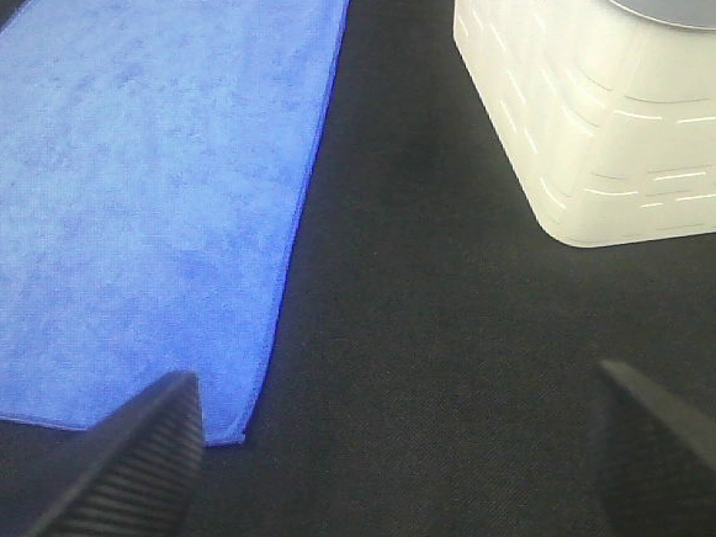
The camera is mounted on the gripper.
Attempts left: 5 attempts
So how far away from us is the bin near [610, 111] in this picture? Answer in a sentence. -> It's 335 mm away.
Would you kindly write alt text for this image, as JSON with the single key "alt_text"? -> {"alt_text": "A blue cloth and a white container on a black surface, seen from a gripper's camera"}
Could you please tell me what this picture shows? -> It shows a blue cloth and part of a white, bin-like container on a dark surface, with blurry gripper fingers at the bottom corners.
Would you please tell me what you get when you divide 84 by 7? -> Dividing 84 by 7 gives 12.
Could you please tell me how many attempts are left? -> 5 attempts
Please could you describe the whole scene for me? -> A fuzzy blue cloth lies flat on the left of a black, fabric-like surface. A white container with rounded corners and rows of slit-like marks is partly in view at the upper right. Two dark, out-of-focus gripper fingers reach in from the bottom corners.
how much do i slide the jaws over and up or down so they're lined up on the bin near [610, 111]
Answer in a sentence. -> Shift 124 mm right and 23 mm up.
